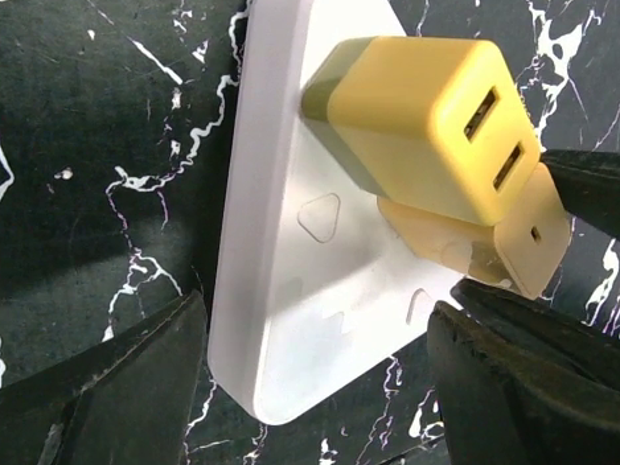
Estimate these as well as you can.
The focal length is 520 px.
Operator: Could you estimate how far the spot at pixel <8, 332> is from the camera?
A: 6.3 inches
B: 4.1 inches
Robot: A
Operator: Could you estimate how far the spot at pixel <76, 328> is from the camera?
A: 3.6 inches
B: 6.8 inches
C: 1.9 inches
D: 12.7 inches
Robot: B
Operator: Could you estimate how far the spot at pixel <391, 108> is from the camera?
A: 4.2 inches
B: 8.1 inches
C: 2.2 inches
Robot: A
